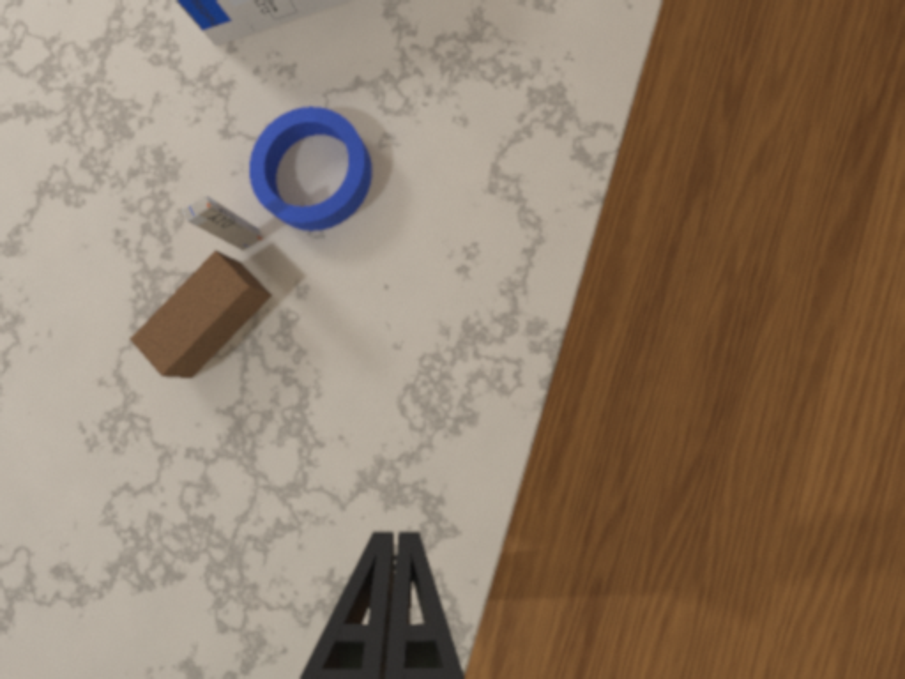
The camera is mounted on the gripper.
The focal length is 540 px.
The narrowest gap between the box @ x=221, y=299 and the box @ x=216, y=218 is 1 cm.
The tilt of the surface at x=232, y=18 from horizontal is 90°.
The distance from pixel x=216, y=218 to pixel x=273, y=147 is 9 cm.
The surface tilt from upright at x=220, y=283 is 90°.
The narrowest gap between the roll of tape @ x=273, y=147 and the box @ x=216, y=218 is 2 cm.
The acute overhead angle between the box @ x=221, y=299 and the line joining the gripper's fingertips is 45°.
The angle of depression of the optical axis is 80°.
